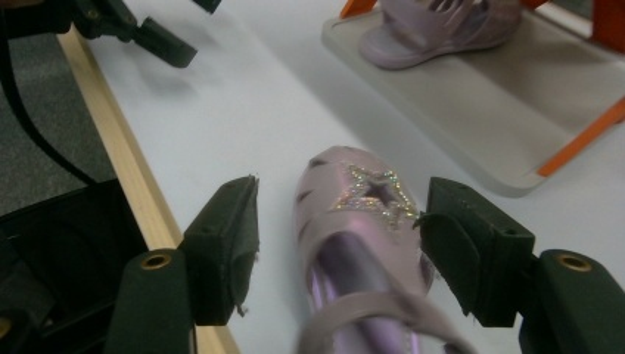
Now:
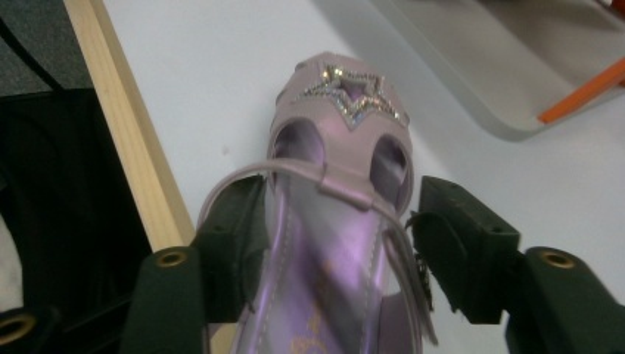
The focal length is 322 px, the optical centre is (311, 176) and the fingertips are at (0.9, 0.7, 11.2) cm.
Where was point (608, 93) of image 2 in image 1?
[605, 132]
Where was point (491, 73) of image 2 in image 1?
[485, 132]
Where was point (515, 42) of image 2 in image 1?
[504, 95]
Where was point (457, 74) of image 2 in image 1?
[453, 141]
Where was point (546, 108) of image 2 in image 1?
[544, 160]
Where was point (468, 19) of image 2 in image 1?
[454, 81]
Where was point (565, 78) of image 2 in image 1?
[558, 124]
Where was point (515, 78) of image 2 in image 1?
[509, 134]
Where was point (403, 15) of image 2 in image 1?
[394, 90]
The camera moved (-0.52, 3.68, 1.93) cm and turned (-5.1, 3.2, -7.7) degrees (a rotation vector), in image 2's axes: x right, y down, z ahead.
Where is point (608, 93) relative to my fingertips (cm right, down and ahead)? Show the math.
Same point in image 1: (605, 132)
Lens distortion: small
With the camera's turn undone = (605, 132) rotated by (5.1, -3.2, 7.7) degrees = (581, 143)
Shift in y = 143 − 93 = 50 px
Pixels from centre = 143 − 176 = -33 px
Depth = (focal length × move down − pixels from centre × move ahead) ÷ shift = (322 × 3.68 − (-33) × 1.93) ÷ 50 = (1184.96 − (-63.69)) ÷ 50 = 1248.65 ÷ 50 = 25.0 cm
Right of the camera ≈ 23.2 cm
Down from the camera ≈ -6.6 cm
From the fingertips = (right, down, depth) − fingertips = (23.2, -6.6, 25.0) − (0.9, 0.7, 11.2) = (22.3, -7.3, 13.8) cm
If I closed now, would that point be between the fingertips? no
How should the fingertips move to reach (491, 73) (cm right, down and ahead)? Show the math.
Same point in image 1: (485, 132)
Lens distortion: small
With the camera's turn undone = (485, 132) rotated by (5.1, -3.2, 7.7) degrees = (471, 126)
Shift in y = 126 − 73 = 53 px
Pixels from centre = 126 − 176 = -50 px
Depth = (focal length × move down − pixels from centre × move ahead) ÷ shift = (322 × 3.68 − (-50) × 1.93) ÷ 53 = (1184.96 − (-96.5)) ÷ 53 = 1281.46 ÷ 53 = 24.2 cm
Right of the camera ≈ 13.6 cm
Down from the camera ≈ -7.9 cm
From the fingertips = (right, down, depth) − fingertips = (13.6, -7.9, 24.2) − (0.9, 0.7, 11.2) = (12.7, -8.6, 13.0) cm
If I closed now, would that point be between the fingertips? no
